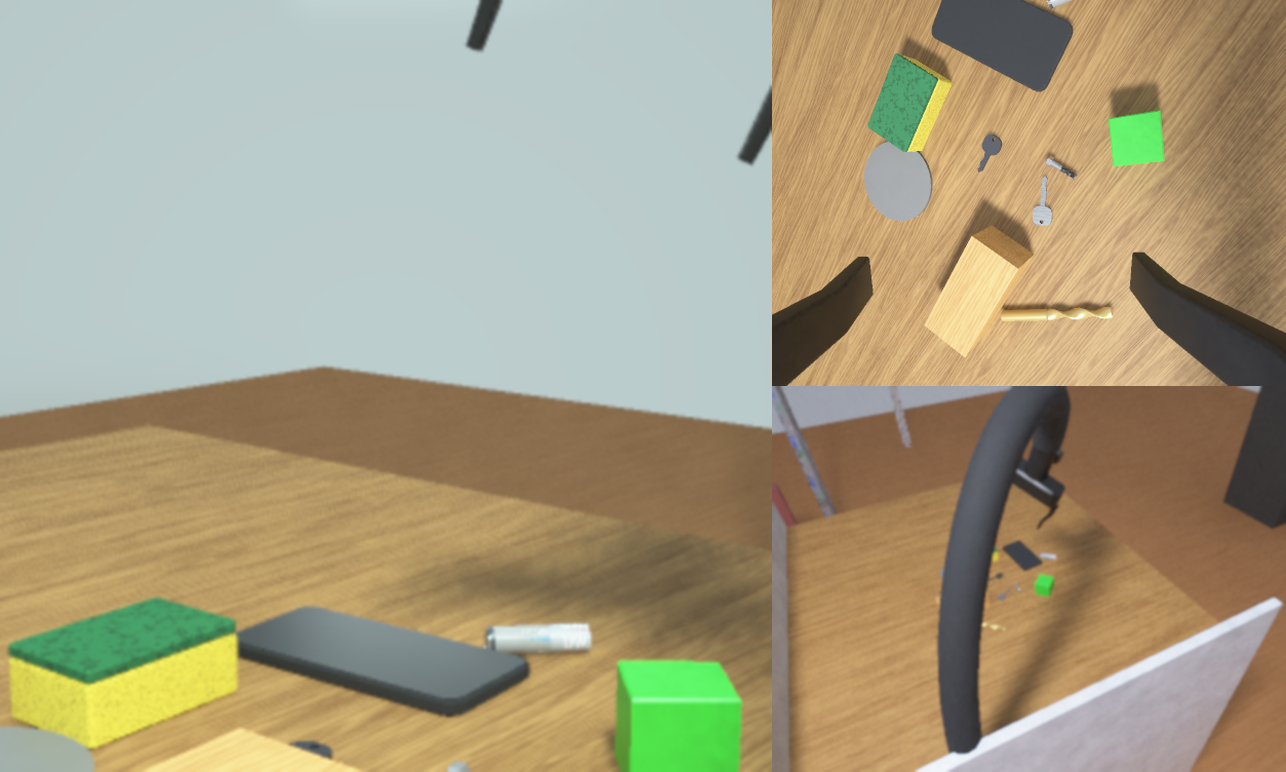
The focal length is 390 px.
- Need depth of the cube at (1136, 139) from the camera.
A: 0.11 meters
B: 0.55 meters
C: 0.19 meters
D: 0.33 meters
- D: 0.33 meters
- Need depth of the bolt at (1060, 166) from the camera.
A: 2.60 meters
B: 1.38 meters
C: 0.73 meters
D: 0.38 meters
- D: 0.38 meters
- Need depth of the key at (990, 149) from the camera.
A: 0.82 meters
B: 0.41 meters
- B: 0.41 meters
